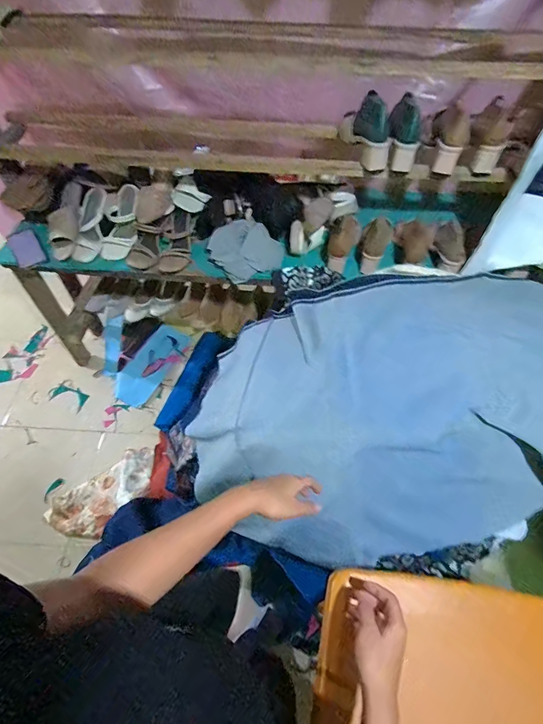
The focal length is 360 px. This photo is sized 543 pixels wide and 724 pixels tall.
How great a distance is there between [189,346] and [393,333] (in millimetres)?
1087

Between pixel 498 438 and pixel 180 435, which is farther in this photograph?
pixel 180 435

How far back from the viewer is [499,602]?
1.859ft

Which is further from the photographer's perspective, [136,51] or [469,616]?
[136,51]

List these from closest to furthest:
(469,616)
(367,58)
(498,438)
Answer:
(469,616), (498,438), (367,58)

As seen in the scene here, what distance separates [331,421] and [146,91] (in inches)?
42.97

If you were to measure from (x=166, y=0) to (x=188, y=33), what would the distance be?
0.08 m

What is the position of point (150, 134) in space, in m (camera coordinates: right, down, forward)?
(-0.349, -0.656, 1.050)

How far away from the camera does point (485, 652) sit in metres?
0.55

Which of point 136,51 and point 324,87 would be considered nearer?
point 136,51

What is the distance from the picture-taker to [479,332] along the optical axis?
2.328ft

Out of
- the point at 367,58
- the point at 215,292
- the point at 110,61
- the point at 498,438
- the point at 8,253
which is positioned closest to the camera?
the point at 498,438

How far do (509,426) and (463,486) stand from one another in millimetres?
138

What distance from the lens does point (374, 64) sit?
1.03 meters

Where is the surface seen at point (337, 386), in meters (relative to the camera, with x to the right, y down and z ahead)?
(0.129, 0.048, 0.719)

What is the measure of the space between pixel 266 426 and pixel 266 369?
0.13 meters

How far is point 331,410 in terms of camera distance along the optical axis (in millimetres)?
704

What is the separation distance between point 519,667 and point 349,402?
1.474 ft

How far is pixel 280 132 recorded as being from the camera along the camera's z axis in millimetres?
1158

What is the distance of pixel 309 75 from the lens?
105.2 cm

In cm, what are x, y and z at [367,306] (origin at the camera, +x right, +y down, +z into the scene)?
(21.0, -12.2, 80.0)

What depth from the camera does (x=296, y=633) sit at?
3.599ft

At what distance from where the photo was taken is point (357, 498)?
0.69 meters
